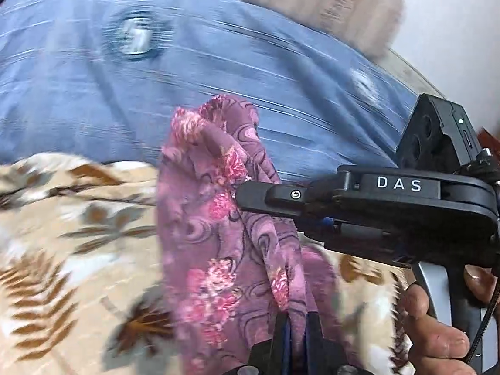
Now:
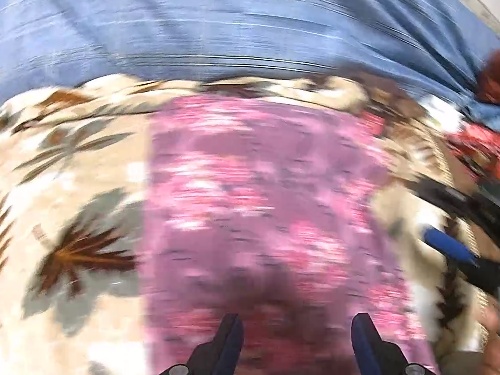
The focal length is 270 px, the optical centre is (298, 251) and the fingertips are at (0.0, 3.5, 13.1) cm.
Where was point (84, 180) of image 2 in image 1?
[142, 267]
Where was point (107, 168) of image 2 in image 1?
[156, 258]
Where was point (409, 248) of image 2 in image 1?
[369, 323]
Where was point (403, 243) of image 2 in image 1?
[365, 320]
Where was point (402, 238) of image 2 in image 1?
[364, 317]
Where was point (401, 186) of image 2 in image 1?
[363, 280]
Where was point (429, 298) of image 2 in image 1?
[383, 355]
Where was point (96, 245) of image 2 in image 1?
[163, 320]
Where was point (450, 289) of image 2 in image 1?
[399, 348]
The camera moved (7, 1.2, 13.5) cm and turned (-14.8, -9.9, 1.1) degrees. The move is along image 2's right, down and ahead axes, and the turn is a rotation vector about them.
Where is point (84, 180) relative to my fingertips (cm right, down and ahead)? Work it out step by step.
Match in image 1: (142, 267)
Lens distortion: too large to triangulate
Estimated depth ~ 21.2 cm
Right of the camera ~ -22.7 cm
Down from the camera ~ -7.5 cm
From the fingertips = (right, down, depth) - fingertips = (-22.7, -7.5, 21.2) - (0.0, 3.5, 13.1) = (-22.7, -11.0, 8.1) cm
Between the fingers? no
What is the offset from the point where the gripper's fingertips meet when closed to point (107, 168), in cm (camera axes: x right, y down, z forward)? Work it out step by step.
Match in image 1: (156, 258)
Lens distortion: too large to triangulate
Estimated depth ~ 23.2 cm
Right of the camera ~ -21.0 cm
Down from the camera ~ -9.1 cm
From the fingertips = (right, down, depth) - fingertips = (-21.0, -9.1, 23.2) - (0.0, 3.5, 13.1) = (-21.0, -12.6, 10.1) cm
Between the fingers? no
